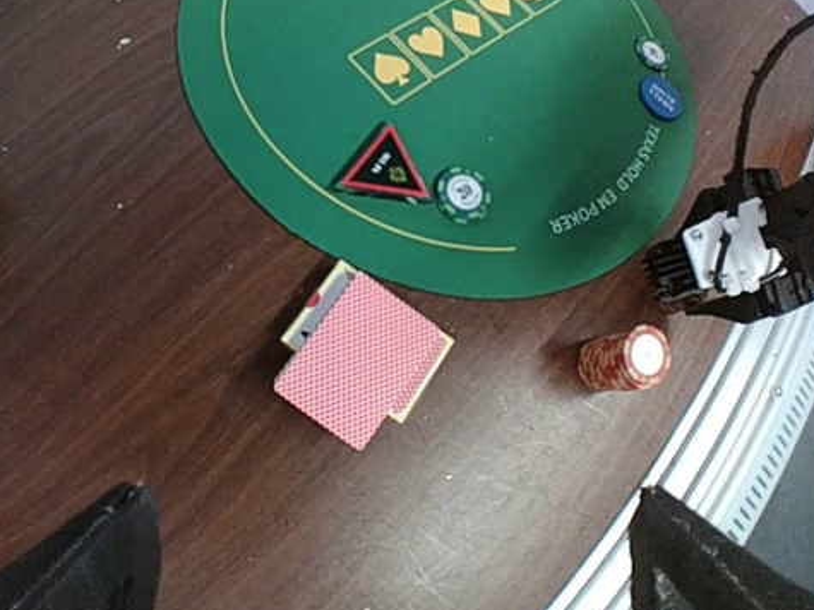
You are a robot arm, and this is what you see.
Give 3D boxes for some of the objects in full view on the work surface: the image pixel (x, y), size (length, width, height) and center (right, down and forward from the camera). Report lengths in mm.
- red playing card: [436, 348]; [59, 16, 31]; [8, 45, 368] mm

